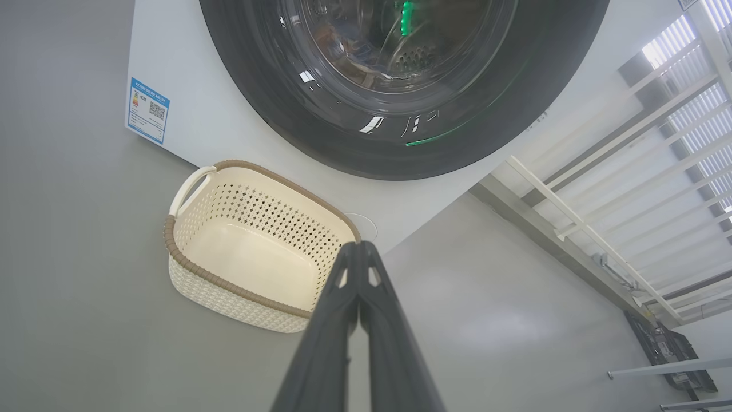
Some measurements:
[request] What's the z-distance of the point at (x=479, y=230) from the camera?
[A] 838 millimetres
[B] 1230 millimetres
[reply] B
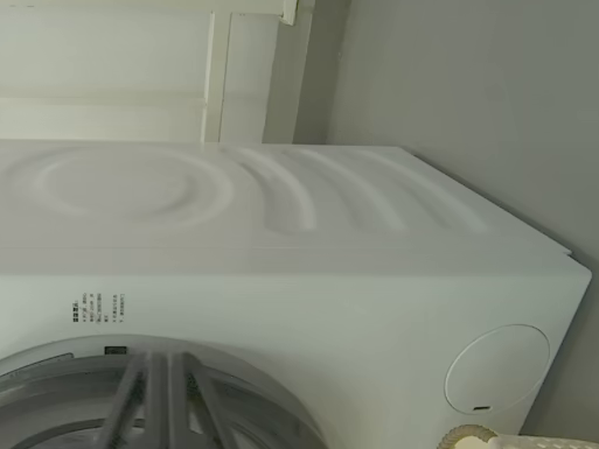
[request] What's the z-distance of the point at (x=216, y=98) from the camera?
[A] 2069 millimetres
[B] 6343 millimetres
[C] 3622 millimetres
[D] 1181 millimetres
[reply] D
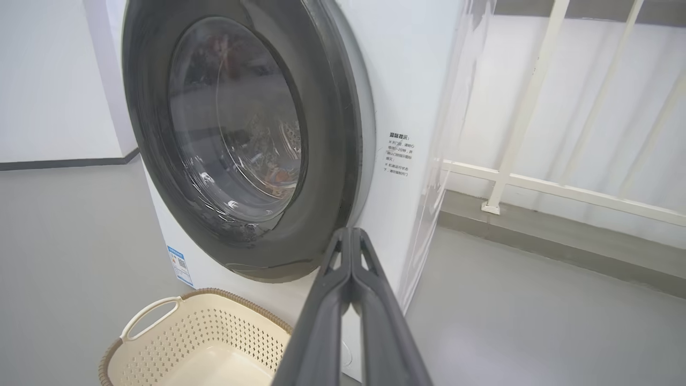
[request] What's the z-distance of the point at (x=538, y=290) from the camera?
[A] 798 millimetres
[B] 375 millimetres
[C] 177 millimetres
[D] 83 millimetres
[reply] A
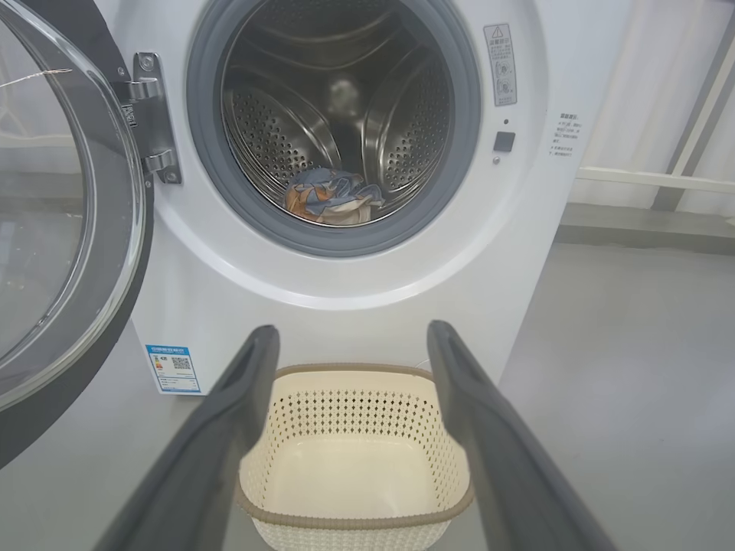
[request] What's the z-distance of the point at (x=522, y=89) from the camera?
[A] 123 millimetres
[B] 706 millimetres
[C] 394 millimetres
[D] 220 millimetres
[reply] C
